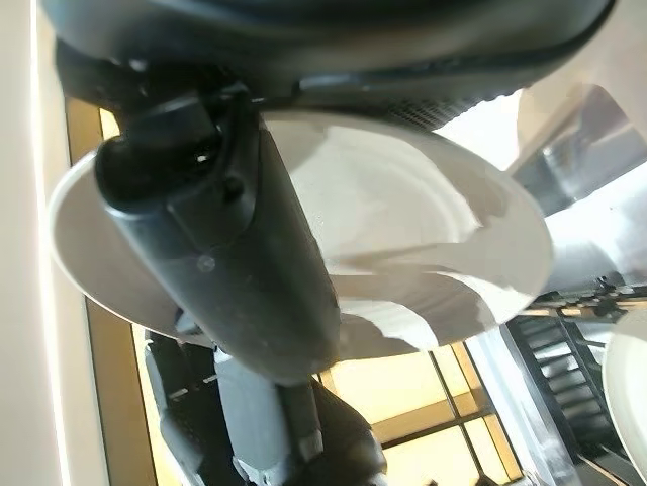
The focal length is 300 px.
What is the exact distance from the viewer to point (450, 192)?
0.337 feet

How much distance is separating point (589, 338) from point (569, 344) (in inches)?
1.11

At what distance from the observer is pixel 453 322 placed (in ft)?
0.59

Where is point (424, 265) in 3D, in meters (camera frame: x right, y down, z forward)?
(0.051, 0.006, 0.153)

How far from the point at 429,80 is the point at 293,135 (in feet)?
0.12

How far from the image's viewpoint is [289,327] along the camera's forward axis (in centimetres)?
7.0

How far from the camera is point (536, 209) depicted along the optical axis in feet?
0.35

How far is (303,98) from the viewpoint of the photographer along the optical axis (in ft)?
0.22

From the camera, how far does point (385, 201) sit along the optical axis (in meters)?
0.12

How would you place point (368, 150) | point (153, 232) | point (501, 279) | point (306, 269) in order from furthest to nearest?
point (501, 279) > point (368, 150) > point (306, 269) > point (153, 232)

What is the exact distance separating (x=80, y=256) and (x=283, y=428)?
0.345 feet

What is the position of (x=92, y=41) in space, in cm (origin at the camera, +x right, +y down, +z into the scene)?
(-3.2, -3.0, 4.3)

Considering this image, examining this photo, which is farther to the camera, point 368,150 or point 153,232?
point 368,150

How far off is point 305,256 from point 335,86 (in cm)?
3.5

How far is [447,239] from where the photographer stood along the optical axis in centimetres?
13.0

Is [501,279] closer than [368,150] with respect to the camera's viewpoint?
No

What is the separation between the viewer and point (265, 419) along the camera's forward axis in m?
0.10

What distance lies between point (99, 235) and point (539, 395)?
570 millimetres

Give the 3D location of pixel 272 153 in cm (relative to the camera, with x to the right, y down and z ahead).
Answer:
(-0.9, -1.9, 5.7)

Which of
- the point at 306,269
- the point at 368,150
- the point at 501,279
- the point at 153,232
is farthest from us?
the point at 501,279

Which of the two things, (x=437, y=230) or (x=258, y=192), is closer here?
(x=258, y=192)

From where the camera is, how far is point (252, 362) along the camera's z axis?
0.08 m

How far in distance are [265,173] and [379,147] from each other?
4.7 cm
